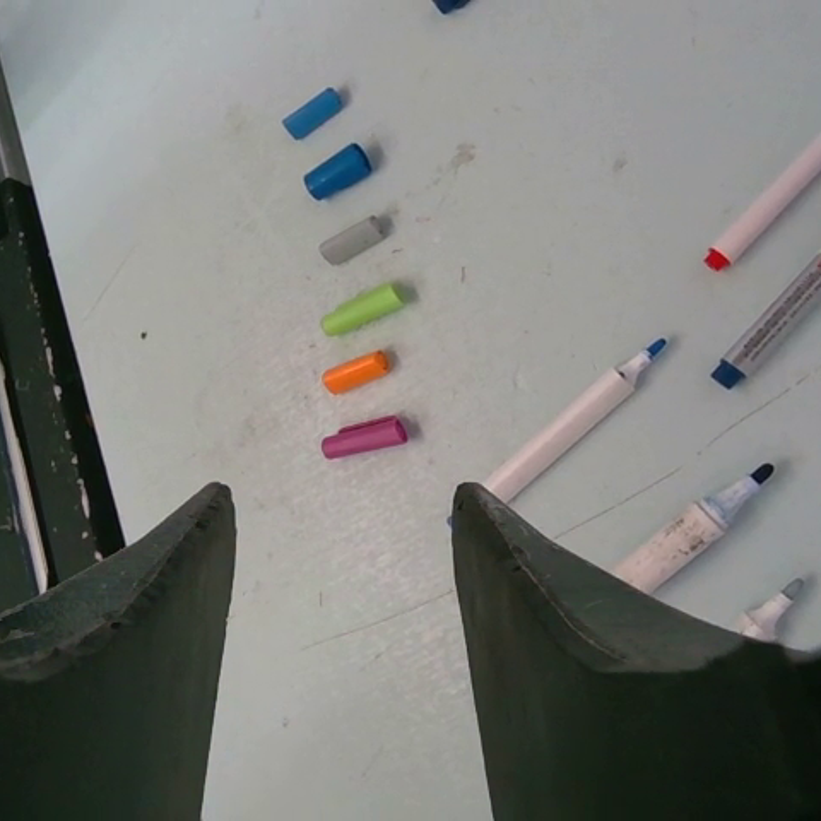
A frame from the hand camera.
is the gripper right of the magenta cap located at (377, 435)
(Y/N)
N
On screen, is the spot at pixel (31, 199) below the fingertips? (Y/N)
N
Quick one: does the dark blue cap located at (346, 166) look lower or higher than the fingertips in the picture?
higher
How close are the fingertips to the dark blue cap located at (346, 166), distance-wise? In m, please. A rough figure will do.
0.25
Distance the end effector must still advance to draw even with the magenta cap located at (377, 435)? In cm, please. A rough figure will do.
12
